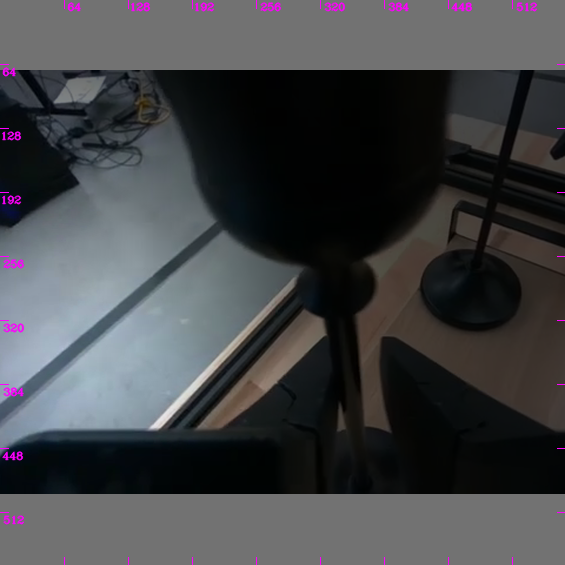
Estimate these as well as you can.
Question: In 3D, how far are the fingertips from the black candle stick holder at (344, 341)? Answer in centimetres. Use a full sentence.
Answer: From the end effector fingertips to the black candle stick holder at (344, 341) it is 3.1cm.

